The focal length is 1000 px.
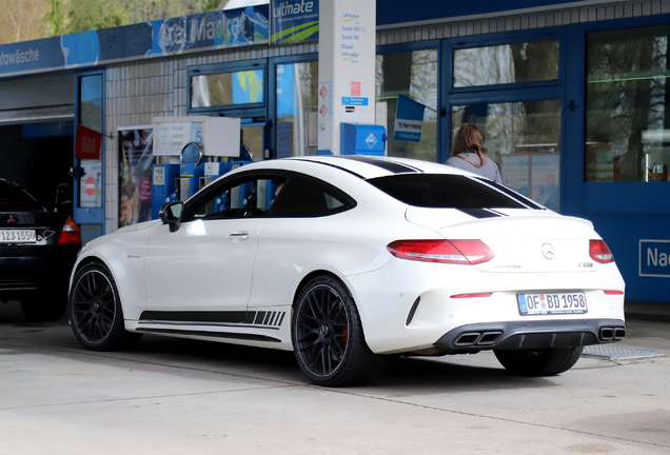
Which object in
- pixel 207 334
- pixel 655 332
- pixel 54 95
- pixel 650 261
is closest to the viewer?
pixel 207 334

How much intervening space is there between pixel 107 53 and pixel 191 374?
1422 centimetres

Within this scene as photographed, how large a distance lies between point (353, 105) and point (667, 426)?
6528mm

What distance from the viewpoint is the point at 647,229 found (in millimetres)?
12391

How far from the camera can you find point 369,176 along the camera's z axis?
658 centimetres

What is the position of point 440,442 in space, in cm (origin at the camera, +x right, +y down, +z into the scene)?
(49, 100, 467)

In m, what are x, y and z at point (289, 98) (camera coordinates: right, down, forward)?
(-0.76, -2.13, 16.58)

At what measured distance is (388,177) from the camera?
658 cm

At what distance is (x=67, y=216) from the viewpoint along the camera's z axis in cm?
1070

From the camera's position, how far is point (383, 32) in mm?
15344

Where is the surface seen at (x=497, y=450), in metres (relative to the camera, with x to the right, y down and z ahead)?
(0.74, 1.01, 4.53)

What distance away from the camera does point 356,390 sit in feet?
20.3

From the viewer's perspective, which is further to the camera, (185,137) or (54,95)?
(54,95)

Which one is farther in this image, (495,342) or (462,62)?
(462,62)

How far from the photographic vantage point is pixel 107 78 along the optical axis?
65.6 ft

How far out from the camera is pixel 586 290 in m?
6.16

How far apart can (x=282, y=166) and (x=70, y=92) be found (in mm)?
15959

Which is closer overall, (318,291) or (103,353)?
(318,291)

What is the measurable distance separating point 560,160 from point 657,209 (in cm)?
150

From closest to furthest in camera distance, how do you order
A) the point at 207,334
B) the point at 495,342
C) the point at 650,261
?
the point at 495,342
the point at 207,334
the point at 650,261

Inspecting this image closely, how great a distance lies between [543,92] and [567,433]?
905 cm

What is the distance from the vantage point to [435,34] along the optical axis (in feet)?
48.1

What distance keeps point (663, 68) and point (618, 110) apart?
741mm
